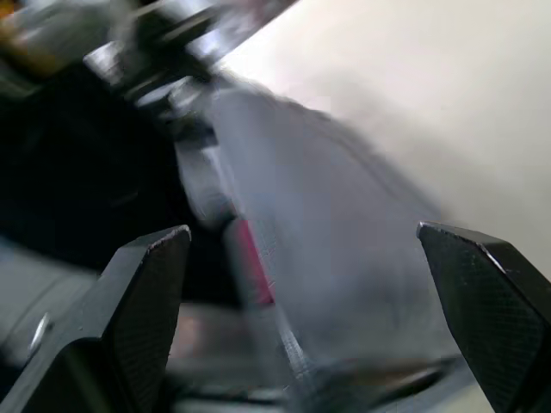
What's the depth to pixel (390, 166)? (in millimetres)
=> Its depth is about 269 millimetres.
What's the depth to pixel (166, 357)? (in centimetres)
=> Close to 8 centimetres.
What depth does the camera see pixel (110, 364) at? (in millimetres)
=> That's 56 millimetres.
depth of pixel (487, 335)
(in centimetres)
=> 7 centimetres, roughly.
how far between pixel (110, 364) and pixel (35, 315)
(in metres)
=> That's roughly 0.26 metres.
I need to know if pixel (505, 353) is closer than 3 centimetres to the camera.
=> No
